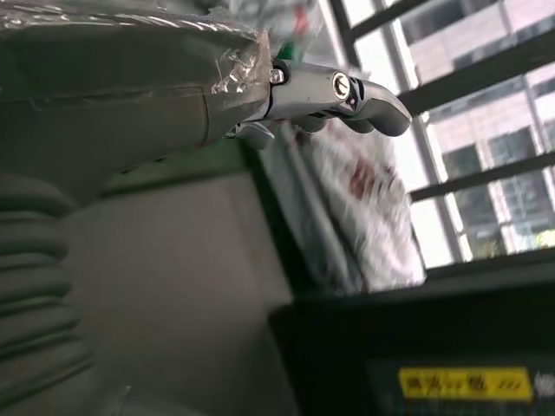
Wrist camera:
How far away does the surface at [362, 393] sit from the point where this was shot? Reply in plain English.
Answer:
Looking through the camera, the surface at [362, 393] is about 13.5 in away.
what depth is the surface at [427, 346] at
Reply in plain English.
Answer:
The camera's distance to the surface at [427, 346] comes out to 11.7 in.
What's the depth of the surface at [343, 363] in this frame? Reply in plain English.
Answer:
The range from the camera to the surface at [343, 363] is 13.8 in.
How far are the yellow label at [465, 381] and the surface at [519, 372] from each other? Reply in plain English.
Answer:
From the yellow label at [465, 381] to the surface at [519, 372] it is 1.7 in.
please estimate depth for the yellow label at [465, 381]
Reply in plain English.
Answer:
The range from the camera to the yellow label at [465, 381] is 11.2 in.
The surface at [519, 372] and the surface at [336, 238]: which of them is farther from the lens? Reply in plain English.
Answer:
Ranking the surface at [519, 372] and the surface at [336, 238] by depth, the farther comes out as the surface at [336, 238].
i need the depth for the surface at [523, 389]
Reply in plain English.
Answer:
The depth of the surface at [523, 389] is 10.2 in.
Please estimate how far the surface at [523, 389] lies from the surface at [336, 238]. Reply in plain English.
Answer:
The estimated distance from the surface at [336, 238] to the surface at [523, 389] is 10.3 in.
